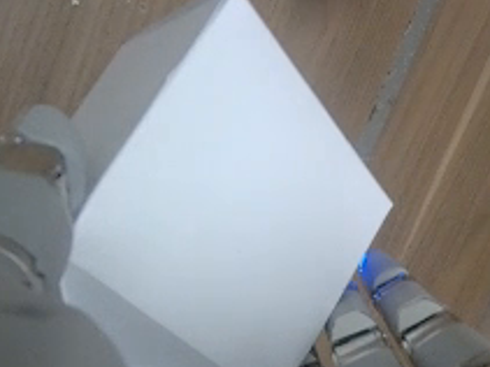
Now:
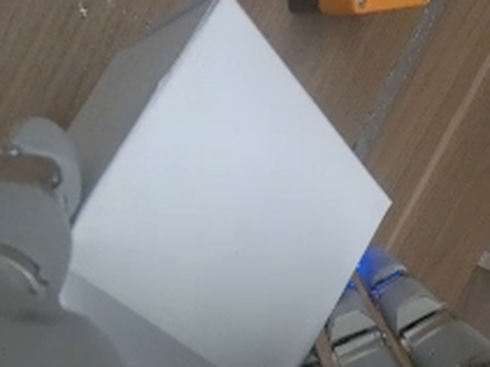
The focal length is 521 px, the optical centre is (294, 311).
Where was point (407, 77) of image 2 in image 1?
[427, 30]
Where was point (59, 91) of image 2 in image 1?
[59, 80]
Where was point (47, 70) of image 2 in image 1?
[46, 64]
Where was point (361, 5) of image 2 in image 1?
out of view
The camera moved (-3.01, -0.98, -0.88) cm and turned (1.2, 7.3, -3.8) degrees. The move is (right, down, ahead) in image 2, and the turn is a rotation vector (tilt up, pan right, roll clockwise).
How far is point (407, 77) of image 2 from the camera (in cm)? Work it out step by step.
Same point in image 1: (427, 30)
Lens distortion: small, but non-square pixels can throw off triangulation
Estimated depth ≈ 43.5 cm
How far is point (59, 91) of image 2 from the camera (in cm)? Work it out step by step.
Same point in image 1: (59, 80)
Lens distortion: small, but non-square pixels can throw off triangulation
Estimated depth ≈ 27.7 cm
